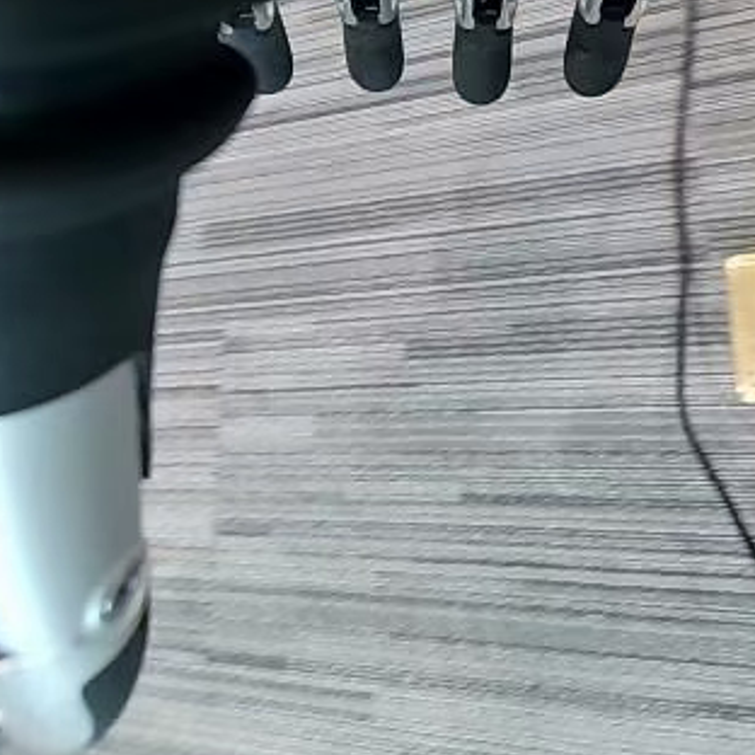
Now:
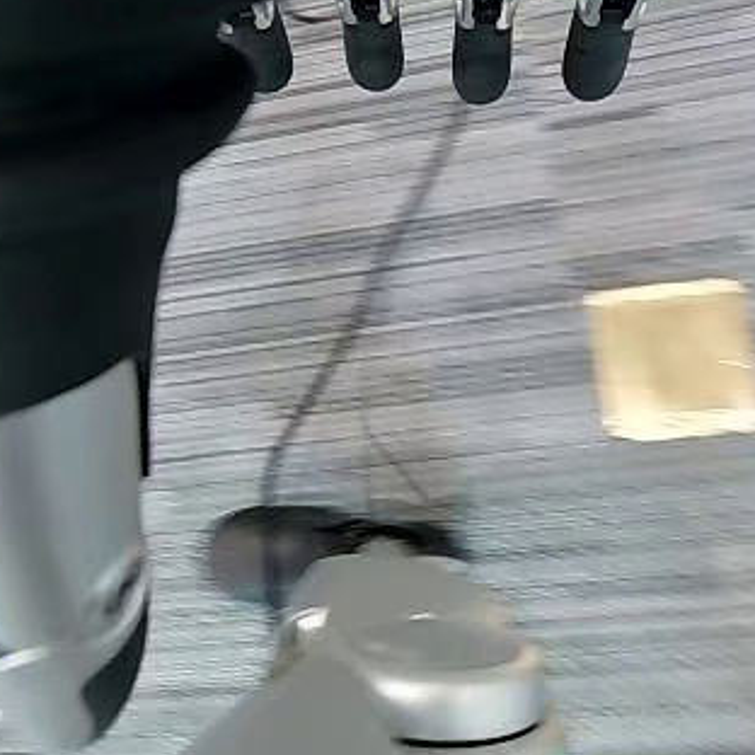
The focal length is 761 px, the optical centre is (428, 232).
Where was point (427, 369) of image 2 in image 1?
[555, 320]
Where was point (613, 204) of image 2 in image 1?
out of view
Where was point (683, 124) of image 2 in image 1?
out of view
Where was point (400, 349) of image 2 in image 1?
[530, 300]
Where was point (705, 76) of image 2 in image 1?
out of view
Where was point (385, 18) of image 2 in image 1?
on the gripper
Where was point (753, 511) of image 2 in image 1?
out of view
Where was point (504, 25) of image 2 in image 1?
on the gripper
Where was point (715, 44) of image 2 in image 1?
out of view
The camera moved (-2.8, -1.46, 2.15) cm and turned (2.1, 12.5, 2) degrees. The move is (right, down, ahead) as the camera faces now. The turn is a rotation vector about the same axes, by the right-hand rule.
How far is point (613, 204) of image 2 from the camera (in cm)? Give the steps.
Same point in image 1: out of view, so can't triangulate
Estimated depth ~ 58.5 cm
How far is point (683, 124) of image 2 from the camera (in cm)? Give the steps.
Same point in image 1: out of view, so can't triangulate
Estimated depth ~ 59.1 cm
